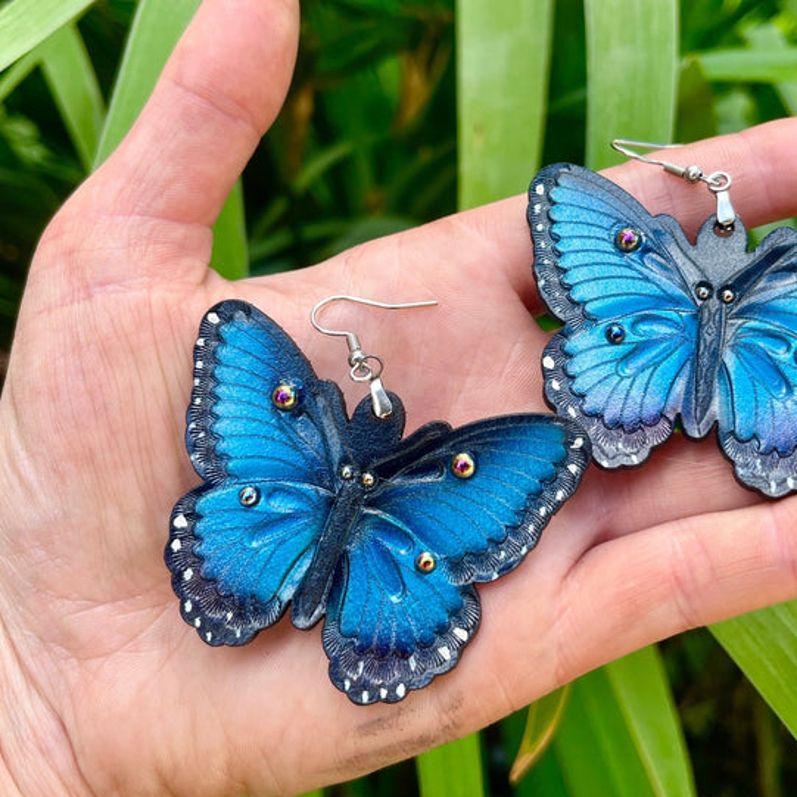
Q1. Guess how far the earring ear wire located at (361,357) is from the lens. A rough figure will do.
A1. approx. 0.23 metres

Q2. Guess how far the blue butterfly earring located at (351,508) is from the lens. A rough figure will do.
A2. approx. 0.22 metres

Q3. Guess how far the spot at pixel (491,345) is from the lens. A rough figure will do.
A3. approx. 0.25 metres

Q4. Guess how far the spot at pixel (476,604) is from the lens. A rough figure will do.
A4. approx. 0.22 metres

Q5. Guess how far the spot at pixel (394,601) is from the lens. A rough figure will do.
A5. approx. 0.21 metres

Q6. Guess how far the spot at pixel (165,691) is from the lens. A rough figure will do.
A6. approx. 0.22 metres

